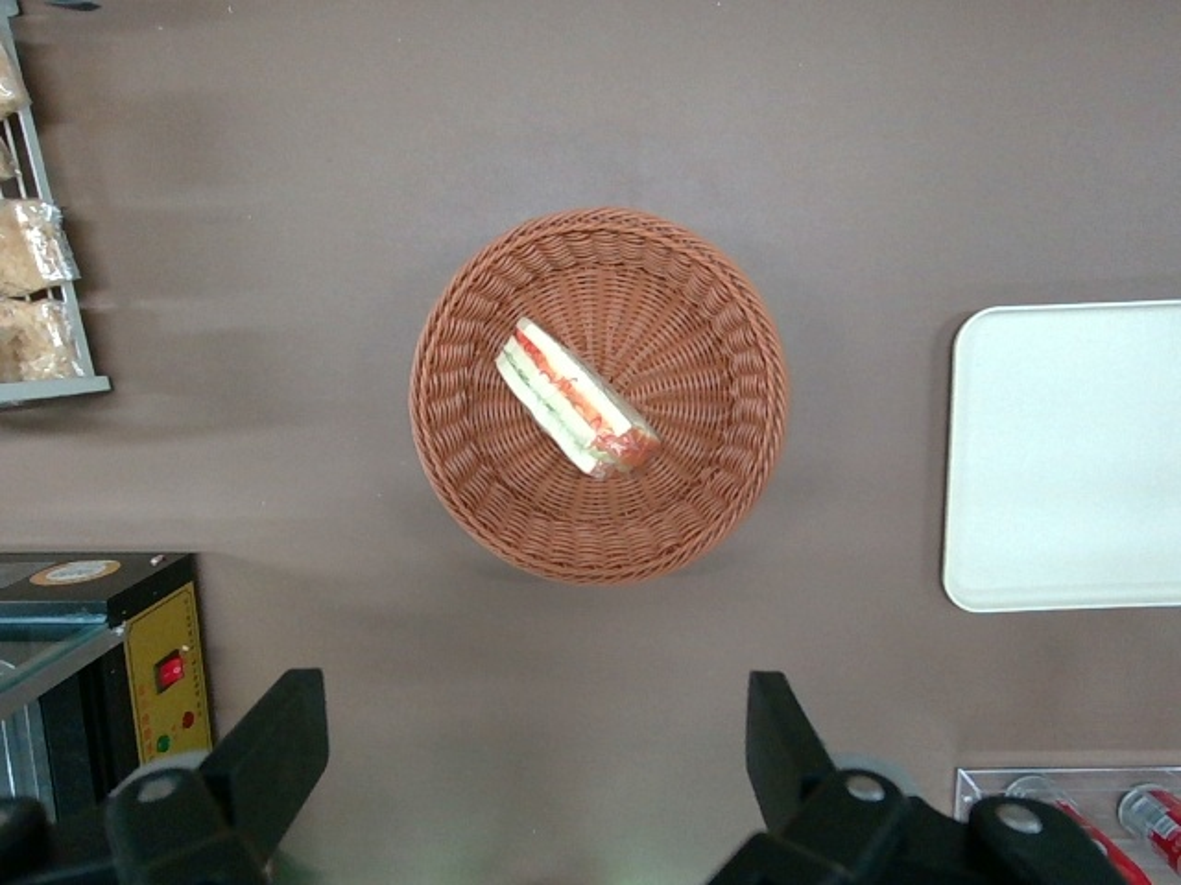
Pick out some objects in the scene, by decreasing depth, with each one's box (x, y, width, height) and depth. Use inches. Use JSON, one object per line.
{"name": "clear plastic organizer", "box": [952, 767, 229, 118], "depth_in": 26.1}
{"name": "white tray", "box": [943, 301, 238, 311], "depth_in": 24.0}
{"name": "brown wicker basket", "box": [410, 208, 378, 376], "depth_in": 22.9}
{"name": "wrapped bread", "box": [0, 299, 85, 83], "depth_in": 22.3}
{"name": "wrapped bread", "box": [496, 317, 165, 161], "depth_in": 19.4}

